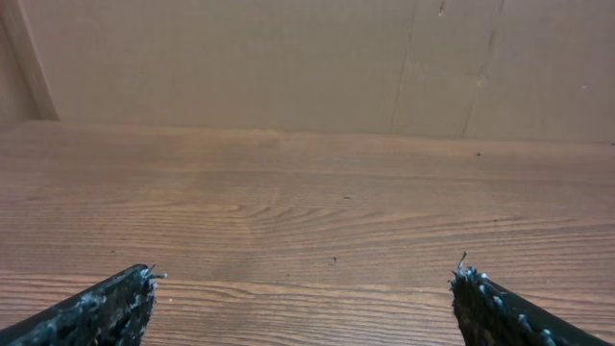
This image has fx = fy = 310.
The point at (65, 167) sits 46.7 cm from the camera.
In the comparison between the point at (41, 157) and the point at (151, 107), the closer to the camera is the point at (41, 157).
The camera's distance to the point at (76, 126) is greater than its distance to the point at (250, 272) by 29.0 cm.
The point at (407, 318) appears at a camera distance of 27.2 cm.
The actual distance between the point at (407, 318) and the point at (76, 126) is close to 66.6 cm.
